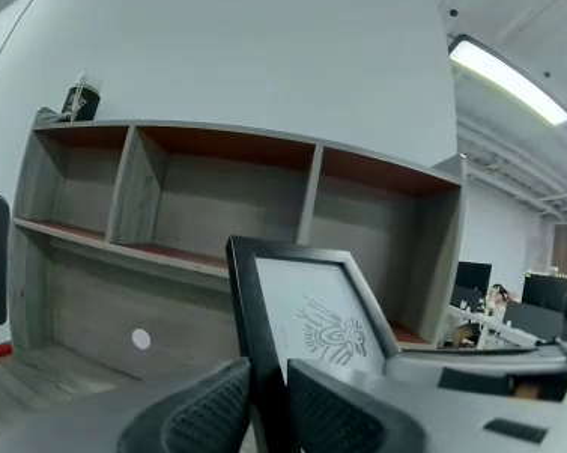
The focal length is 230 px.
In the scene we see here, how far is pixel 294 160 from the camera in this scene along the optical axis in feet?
1.326

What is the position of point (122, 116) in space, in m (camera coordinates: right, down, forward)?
(-0.383, -0.278, 0.455)

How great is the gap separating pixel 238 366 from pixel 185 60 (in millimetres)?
646

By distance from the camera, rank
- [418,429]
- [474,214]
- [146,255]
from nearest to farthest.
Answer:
1. [418,429]
2. [146,255]
3. [474,214]

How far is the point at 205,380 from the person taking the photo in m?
0.076

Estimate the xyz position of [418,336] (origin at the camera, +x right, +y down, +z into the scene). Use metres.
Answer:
(0.249, 0.193, 0.354)

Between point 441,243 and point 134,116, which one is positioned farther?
point 134,116

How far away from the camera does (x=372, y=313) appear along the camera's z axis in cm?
15.9

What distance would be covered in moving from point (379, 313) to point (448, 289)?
0.260 m

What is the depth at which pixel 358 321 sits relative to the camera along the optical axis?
154 mm

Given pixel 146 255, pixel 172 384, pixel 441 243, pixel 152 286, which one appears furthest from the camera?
pixel 152 286

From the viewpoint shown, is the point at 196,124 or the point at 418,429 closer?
the point at 418,429

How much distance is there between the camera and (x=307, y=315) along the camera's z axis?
0.467ft

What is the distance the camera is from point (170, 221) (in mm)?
446

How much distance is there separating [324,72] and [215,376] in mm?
587

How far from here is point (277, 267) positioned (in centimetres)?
15.5

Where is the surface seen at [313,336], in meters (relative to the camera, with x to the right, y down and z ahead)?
(0.020, 0.070, 0.135)

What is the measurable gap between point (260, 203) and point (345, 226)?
17.5 cm

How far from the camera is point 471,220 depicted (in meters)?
1.717

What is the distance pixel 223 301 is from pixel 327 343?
0.348 m

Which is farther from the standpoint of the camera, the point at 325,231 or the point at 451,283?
the point at 325,231

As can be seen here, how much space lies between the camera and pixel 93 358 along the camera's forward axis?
41.4cm

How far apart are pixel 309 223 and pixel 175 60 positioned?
0.533m
